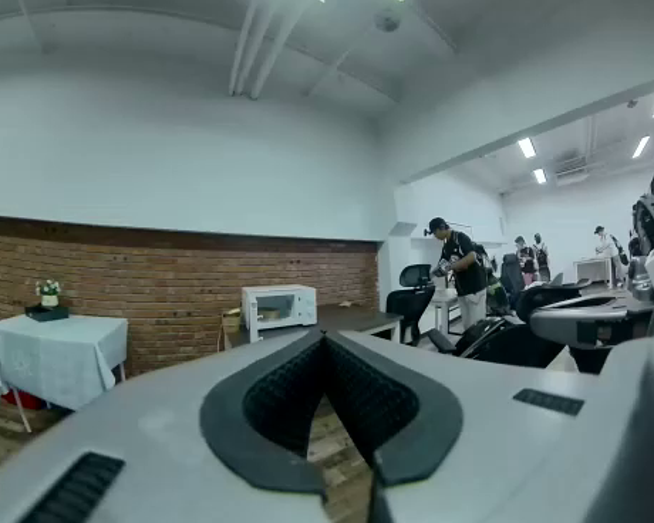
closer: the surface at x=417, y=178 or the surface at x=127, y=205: the surface at x=127, y=205
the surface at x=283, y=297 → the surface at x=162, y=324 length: 0.95 m
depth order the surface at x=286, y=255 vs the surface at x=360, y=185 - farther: the surface at x=360, y=185
